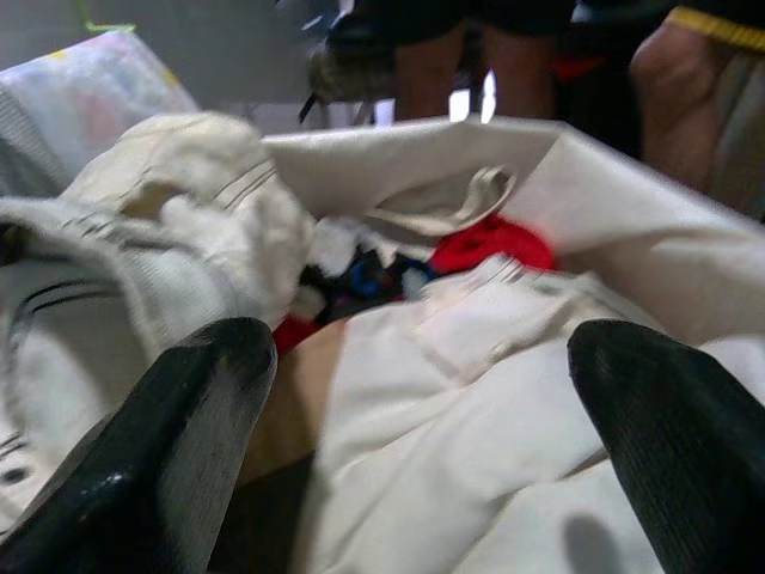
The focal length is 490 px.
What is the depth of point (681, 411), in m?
0.069
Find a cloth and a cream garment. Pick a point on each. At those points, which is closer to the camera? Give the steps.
Cloth: pixel (463, 250), depth ≈ 39.3 cm
Cream garment: pixel (460, 459), depth ≈ 17.9 cm
Depths: 17.9 < 39.3
Closer: cream garment
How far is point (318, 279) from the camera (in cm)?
36.7
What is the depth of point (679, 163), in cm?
79.2
